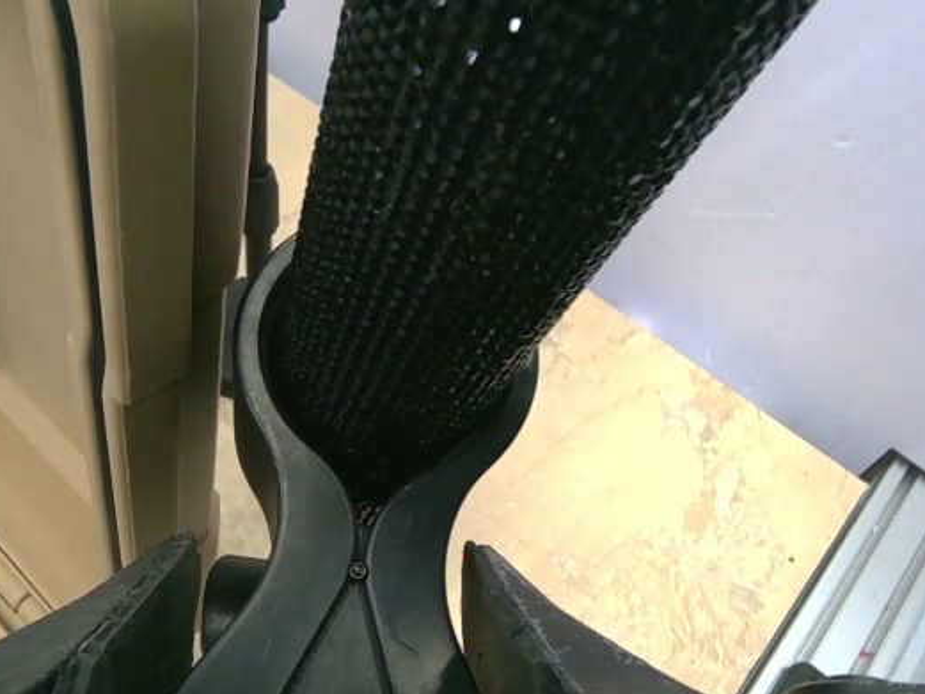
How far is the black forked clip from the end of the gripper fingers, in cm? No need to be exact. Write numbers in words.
five centimetres
